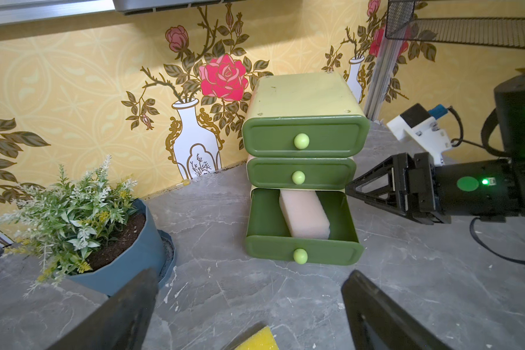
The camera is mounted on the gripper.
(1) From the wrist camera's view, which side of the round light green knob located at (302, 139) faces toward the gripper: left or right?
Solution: left
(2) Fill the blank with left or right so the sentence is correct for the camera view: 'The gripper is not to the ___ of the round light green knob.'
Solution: right
